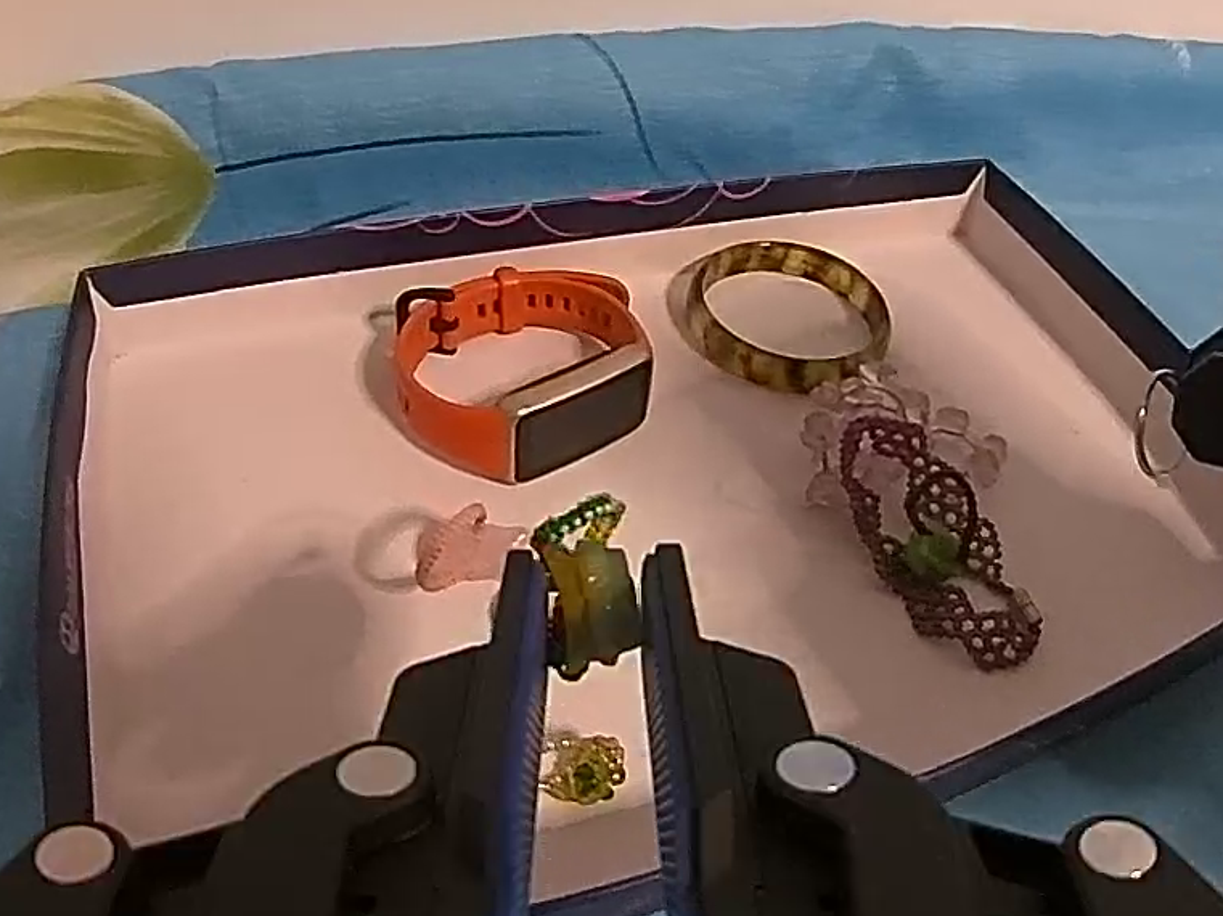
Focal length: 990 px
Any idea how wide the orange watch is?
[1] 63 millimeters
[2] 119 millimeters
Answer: 1
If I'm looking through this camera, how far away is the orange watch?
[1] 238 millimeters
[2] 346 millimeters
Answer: 1
